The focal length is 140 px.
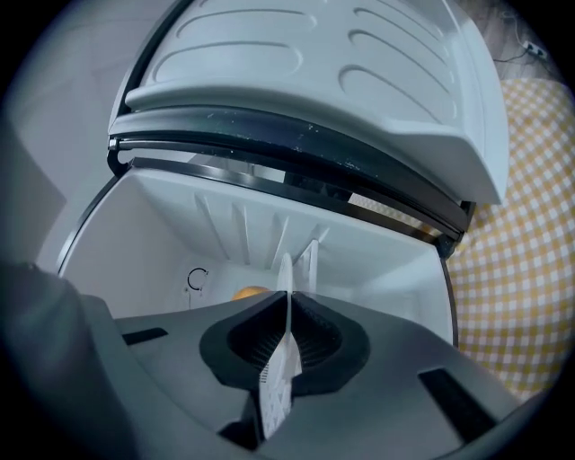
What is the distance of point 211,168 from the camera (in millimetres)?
113

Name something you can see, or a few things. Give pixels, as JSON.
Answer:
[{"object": "plate", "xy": [284, 359]}, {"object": "food", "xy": [250, 292]}]

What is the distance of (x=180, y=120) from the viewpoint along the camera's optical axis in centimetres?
6.5

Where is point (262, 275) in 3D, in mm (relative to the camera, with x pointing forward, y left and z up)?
(274, 55, -102)

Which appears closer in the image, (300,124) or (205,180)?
(300,124)

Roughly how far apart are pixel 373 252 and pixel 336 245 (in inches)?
2.05

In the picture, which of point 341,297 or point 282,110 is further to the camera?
point 341,297

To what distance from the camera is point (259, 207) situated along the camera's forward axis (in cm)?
12.0

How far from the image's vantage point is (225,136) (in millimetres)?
72

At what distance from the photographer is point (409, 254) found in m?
0.148

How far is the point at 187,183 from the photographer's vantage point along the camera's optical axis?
0.106 metres

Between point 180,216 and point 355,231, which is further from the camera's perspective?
point 180,216

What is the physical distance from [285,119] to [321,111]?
2.3 cm

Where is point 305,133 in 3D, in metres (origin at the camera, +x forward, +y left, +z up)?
(0.072, -0.010, 0.057)

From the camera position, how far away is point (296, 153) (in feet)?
0.254

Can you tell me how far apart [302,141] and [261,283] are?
26.2cm

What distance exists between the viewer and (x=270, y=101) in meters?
0.067

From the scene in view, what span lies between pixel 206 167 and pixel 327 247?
0.154 metres
